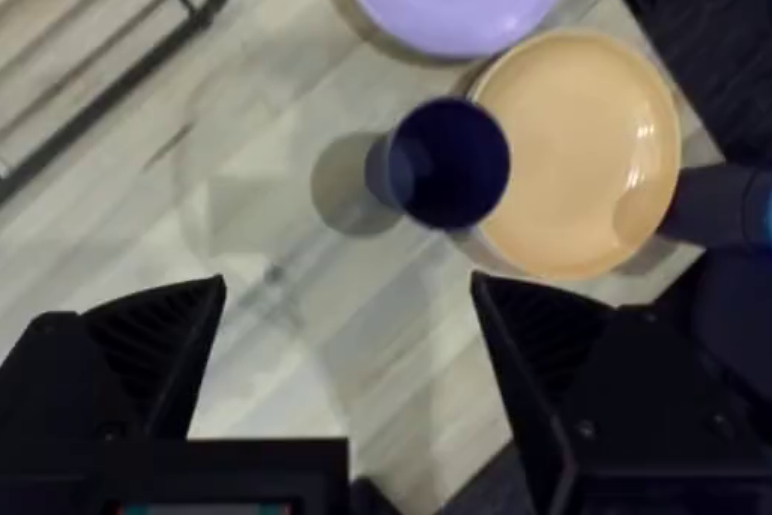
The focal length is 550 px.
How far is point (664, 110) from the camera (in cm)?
40.9
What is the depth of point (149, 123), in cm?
37.7
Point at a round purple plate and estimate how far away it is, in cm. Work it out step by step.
Position in the image: (455, 14)
Edge pixels: (370, 15), (544, 15)
Size in the image = 544 - 370 = 174 px
Physical size: about 12.7 cm
Depth = focal length * physical size / size in the image = 550 * 12.7 / 174 = 40.1 cm
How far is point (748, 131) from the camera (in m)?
1.548
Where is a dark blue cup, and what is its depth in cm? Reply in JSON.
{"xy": [439, 161], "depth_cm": 39.3}
